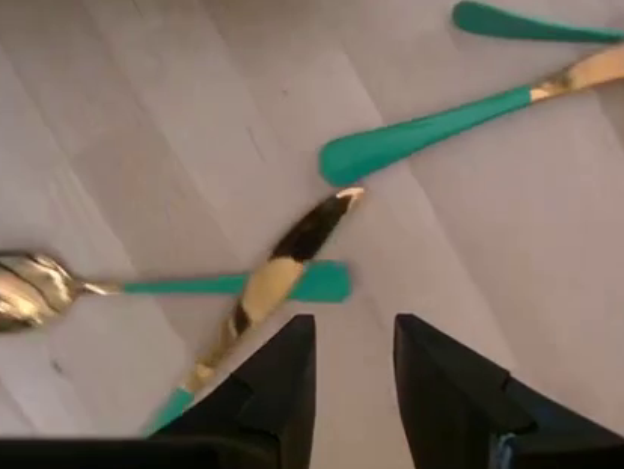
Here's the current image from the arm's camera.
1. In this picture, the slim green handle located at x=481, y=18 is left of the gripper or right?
The slim green handle located at x=481, y=18? right.
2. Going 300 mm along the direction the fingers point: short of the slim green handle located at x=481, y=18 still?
nope
